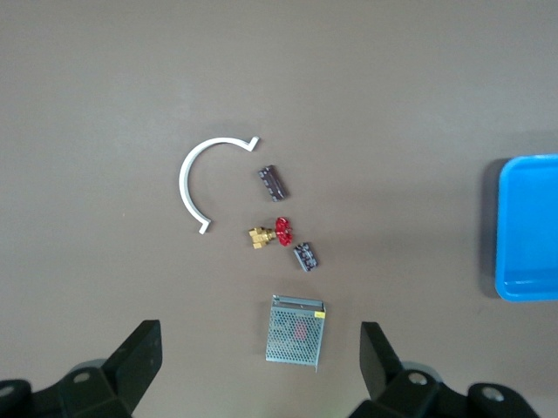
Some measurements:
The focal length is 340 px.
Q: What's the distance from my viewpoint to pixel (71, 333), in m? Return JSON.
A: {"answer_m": 0.672}
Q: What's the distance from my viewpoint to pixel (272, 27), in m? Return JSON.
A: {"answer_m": 0.576}
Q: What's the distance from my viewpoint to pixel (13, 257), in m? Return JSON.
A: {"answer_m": 0.648}
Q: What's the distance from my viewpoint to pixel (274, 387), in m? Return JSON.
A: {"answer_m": 0.682}
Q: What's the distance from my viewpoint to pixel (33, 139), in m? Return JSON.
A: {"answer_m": 0.612}
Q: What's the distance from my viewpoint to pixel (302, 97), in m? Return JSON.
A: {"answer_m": 0.593}
